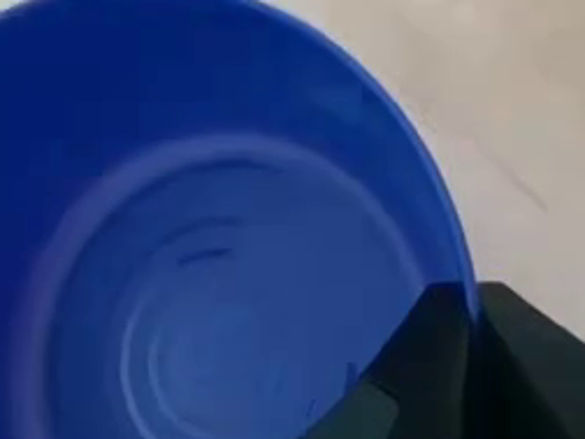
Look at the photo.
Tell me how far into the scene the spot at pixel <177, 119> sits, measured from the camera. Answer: 14.4 cm
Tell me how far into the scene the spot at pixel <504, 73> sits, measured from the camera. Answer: 22.2 cm
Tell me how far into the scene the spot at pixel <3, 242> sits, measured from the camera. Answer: 15.0 cm
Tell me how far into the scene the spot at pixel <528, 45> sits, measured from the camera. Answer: 22.3 cm
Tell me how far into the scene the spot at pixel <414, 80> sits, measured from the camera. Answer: 23.0 cm
